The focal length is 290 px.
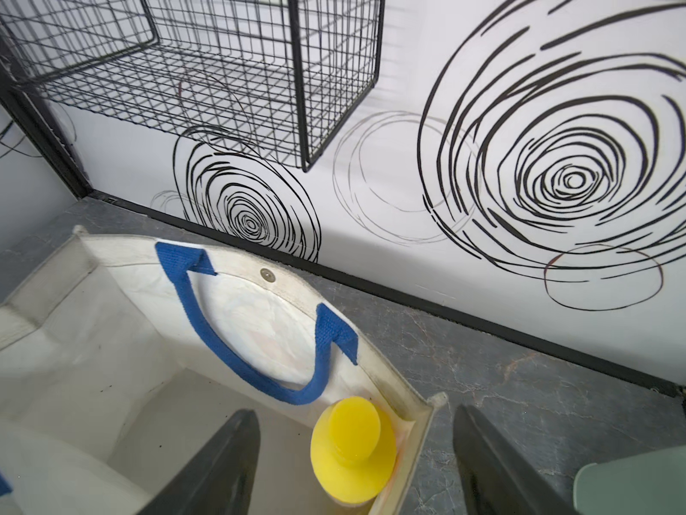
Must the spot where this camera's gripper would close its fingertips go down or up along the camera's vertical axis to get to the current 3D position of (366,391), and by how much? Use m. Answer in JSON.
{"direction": "down", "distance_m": 0.036}

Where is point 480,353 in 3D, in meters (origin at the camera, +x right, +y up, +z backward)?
(0.208, -0.135, -0.425)

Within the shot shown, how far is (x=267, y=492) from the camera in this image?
320 mm

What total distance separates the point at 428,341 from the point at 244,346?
10.57 inches

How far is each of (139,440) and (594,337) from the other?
2.066ft

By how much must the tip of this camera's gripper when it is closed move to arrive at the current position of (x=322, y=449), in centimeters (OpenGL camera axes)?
(-1.7, -5.8, -8.0)

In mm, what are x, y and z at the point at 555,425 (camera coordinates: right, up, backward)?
(277, -205, -364)

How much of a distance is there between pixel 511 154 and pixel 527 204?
0.065 m

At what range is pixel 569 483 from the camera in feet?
1.072

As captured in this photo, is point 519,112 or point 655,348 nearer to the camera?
point 519,112

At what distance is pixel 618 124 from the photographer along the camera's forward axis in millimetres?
254

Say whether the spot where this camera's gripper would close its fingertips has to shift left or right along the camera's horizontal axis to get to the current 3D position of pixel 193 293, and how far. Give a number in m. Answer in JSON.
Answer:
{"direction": "left", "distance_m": 0.137}

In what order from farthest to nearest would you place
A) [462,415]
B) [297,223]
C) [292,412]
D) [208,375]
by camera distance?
[297,223] > [208,375] > [292,412] > [462,415]

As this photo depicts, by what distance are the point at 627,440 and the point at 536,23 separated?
0.465 meters

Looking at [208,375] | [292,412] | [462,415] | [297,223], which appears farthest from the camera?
[297,223]

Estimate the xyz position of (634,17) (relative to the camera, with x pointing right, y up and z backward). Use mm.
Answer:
(223, 170, -209)

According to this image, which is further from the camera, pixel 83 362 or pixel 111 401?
pixel 111 401

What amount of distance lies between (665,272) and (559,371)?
176 millimetres

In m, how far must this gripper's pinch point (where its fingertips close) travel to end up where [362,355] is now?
0.097

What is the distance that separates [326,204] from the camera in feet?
1.535

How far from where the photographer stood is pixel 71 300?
23.7cm

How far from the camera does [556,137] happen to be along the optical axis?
0.282 metres

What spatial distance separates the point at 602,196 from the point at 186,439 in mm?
540

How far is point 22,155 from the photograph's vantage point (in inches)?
23.08

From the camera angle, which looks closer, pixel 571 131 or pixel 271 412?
pixel 571 131

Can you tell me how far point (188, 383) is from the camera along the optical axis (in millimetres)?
389

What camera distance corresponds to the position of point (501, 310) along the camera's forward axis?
1.500 feet
